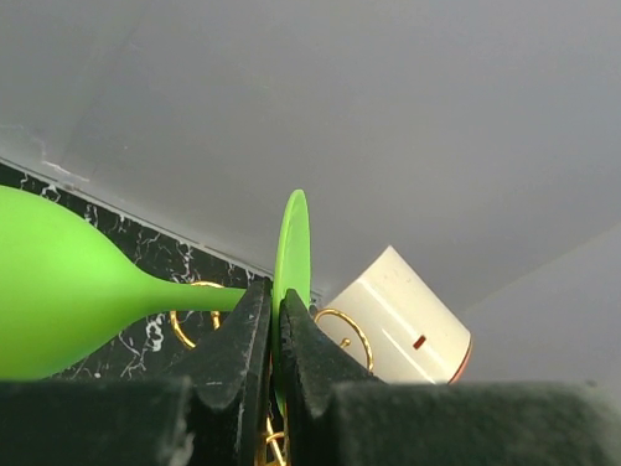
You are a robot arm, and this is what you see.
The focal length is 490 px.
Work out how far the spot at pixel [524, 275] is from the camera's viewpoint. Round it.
Looks like 92 centimetres.
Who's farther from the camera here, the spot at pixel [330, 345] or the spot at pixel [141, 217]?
That's the spot at pixel [141, 217].
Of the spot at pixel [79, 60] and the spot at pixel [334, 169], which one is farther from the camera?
The spot at pixel [334, 169] is the farther one.
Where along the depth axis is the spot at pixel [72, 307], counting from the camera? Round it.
It's about 15 centimetres away.
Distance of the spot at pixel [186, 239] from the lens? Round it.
Somewhere near 77 centimetres.
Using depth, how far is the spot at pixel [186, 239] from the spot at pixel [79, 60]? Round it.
I'd say 31 centimetres.
